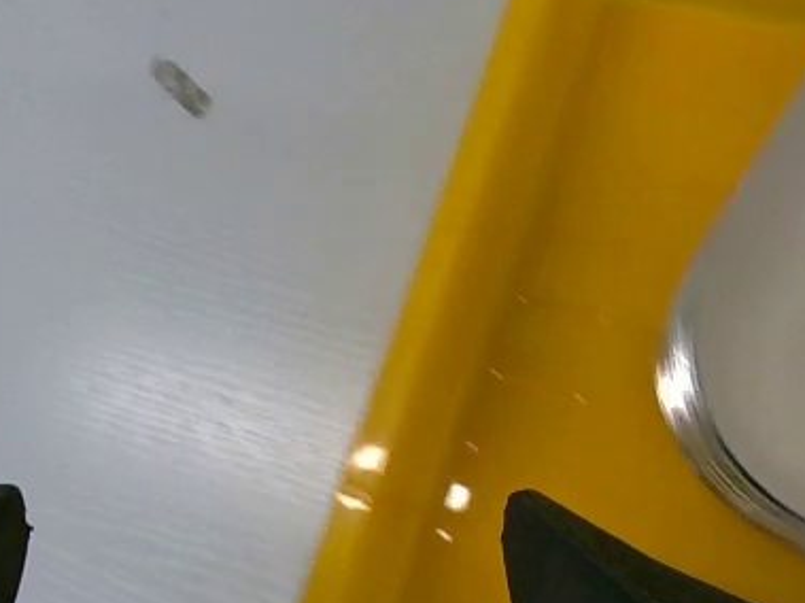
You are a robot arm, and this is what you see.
the yellow bin at pixel (x=668, y=20) approach depth from the jaw tips: 19 centimeters.
left/right shift for the yellow bin at pixel (x=668, y=20): Right 13 centimeters.
